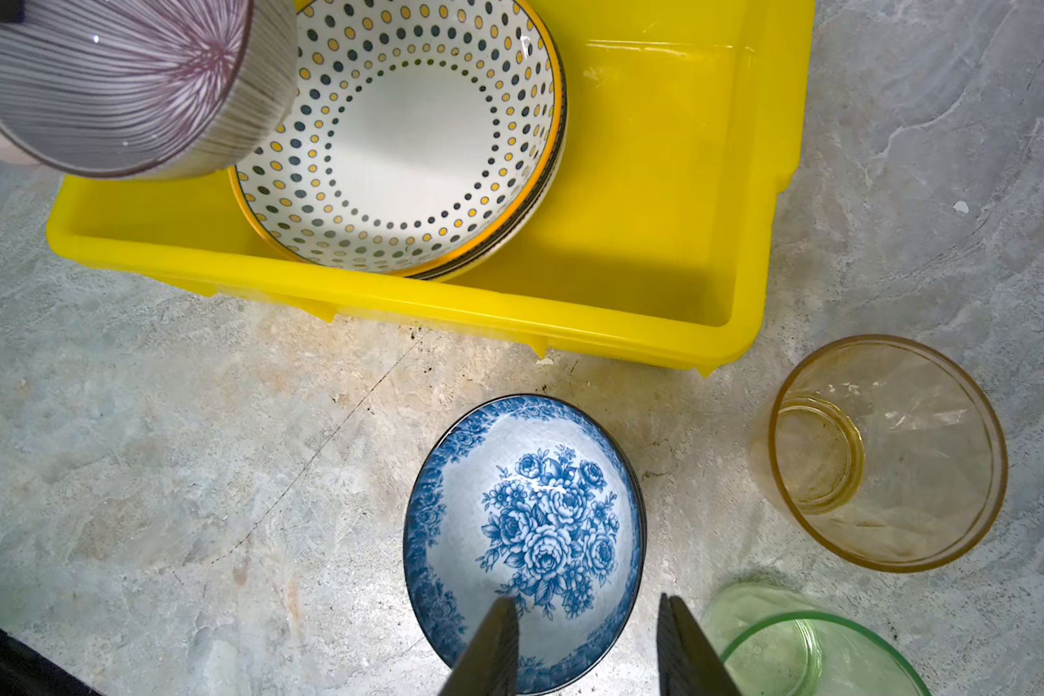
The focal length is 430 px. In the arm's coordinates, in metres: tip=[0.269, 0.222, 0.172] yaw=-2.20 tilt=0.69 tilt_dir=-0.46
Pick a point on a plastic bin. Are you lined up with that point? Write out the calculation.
Plastic bin: at (629, 272)
Where the gripper would land, going straight down: (614, 541)
Gap right in the picture ≈ 0.010 m
Gap up in the picture ≈ 0.148 m
Picture right, in the arm's axes = (cos(yaw), sin(yaw)) = (cos(-2.20), sin(-2.20)) = (-0.589, -0.808)
Picture up, in the arm's axes = (-sin(yaw), cos(yaw)) = (0.808, -0.589)
Move = gap right × picture right + gap up × picture up = 0.010 × (-0.589, -0.808) + 0.148 × (0.808, -0.589) = (0.114, -0.095) m
New position = tip + move = (0.269, 0.222) + (0.114, -0.095) = (0.383, 0.127) m
Length of the move = √(0.114² + (-0.095)²) = 0.148 m
Lined up (within 0.02 m)? 0.148 ≥ 0.02, so no
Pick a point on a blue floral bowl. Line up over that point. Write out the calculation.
Blue floral bowl: at (523, 509)
Where the gripper would land, going straight down: (614, 541)
Gap right in the picture ≈ -0.051 m
Gap up in the picture ≈ 0.012 m
Picture right, in the arm's axes = (cos(yaw), sin(yaw)) = (cos(-2.20), sin(-2.20)) = (-0.589, -0.808)
Picture up, in the arm's axes = (-sin(yaw), cos(yaw)) = (0.808, -0.589)
Move = gap right × picture right + gap up × picture up = -0.051 × (-0.589, -0.808) + 0.012 × (0.808, -0.589) = (0.040, 0.034) m
New position = tip + move = (0.269, 0.222) + (0.040, 0.034) = (0.309, 0.256) m
Length of the move = √(0.040² + 0.034²) = 0.052 m
Lined up to begin with (within 0.02 m)? 0.052 ≥ 0.02, so no
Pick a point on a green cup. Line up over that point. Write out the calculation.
Green cup: at (792, 666)
Where the gripper would land, going straight down: (614, 541)
Gap right in the picture ≈ 0.090 m
Gap up in the picture ≈ -0.063 m
Picture right, in the arm's axes = (cos(yaw), sin(yaw)) = (cos(-2.20), sin(-2.20)) = (-0.589, -0.808)
Picture up, in the arm's axes = (-sin(yaw), cos(yaw)) = (0.808, -0.589)
Move = gap right × picture right + gap up × picture up = 0.090 × (-0.589, -0.808) + (-0.063) × (0.808, -0.589) = (-0.104, -0.036) m
New position = tip + move = (0.269, 0.222) + (-0.104, -0.036) = (0.165, 0.186) m
Length of the move = √((-0.104)² + (-0.036)²) = 0.110 m
Lined up to begin with (within 0.02 m)? 0.110 ≥ 0.02, so no
